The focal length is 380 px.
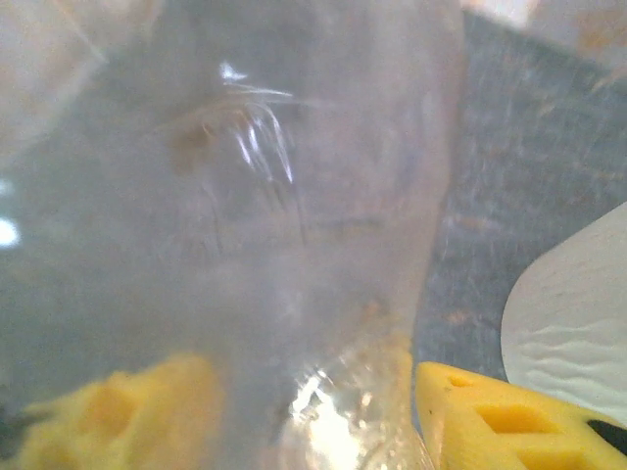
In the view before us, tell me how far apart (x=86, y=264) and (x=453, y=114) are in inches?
17.73

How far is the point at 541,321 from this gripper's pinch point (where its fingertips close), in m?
0.251

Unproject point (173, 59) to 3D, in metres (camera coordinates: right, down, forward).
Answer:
(-0.187, -0.225, 0.496)

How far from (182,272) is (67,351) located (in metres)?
0.143

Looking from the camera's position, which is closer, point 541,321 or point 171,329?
point 541,321

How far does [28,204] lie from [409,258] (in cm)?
45.0

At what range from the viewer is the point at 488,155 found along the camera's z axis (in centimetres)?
42.1

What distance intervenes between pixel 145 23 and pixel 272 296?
0.415 meters

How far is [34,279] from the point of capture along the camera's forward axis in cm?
42.6

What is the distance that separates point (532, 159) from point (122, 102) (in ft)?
1.623

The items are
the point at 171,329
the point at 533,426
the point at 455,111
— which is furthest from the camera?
the point at 455,111

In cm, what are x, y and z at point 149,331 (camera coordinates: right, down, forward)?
(-17.7, 10.5, 40.1)

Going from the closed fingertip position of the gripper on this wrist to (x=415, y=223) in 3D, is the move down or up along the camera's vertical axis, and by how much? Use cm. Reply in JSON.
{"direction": "up", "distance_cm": 4.4}

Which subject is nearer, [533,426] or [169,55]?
[533,426]

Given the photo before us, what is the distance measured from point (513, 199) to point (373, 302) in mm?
186

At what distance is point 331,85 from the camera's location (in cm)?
46.3

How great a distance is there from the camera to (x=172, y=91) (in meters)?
0.481

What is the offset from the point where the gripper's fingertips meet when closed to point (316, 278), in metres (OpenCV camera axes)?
(-0.001, 0.013, 0.306)

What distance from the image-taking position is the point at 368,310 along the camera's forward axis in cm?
37.9

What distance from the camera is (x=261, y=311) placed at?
39.0cm

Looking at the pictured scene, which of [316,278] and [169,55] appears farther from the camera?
[169,55]

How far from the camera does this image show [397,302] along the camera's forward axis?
0.383 m

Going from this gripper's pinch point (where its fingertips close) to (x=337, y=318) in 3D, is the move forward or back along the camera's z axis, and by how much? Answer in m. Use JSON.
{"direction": "forward", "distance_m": 0.284}

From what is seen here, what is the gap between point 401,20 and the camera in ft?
1.579

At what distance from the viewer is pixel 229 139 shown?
1.494 feet

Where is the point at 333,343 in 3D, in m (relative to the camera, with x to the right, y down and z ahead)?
(0.015, 0.106, 0.366)

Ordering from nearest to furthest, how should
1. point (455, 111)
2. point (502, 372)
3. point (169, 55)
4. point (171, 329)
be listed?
point (502, 372) → point (171, 329) → point (455, 111) → point (169, 55)
